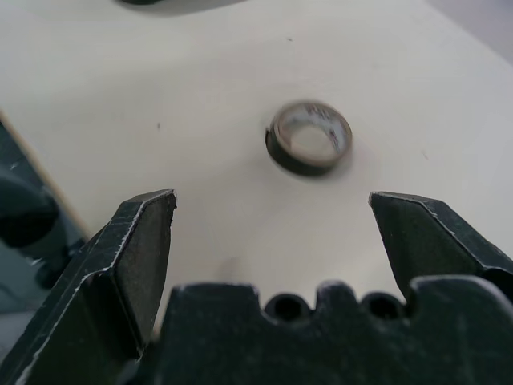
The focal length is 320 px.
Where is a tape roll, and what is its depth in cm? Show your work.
Position in the image: (309, 138)
Endpoints: (279, 111), (337, 163)
Span in the image = sqrt((337 - 279)**2 + (163 - 111)**2) = 78 px
Real span ~ 5.1 cm
Depth = focal length * real span / span in the image = 320 * 5.1 / 78 = 20.9 cm
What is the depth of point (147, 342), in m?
0.069
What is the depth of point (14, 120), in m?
0.181
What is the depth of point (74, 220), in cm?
16.2
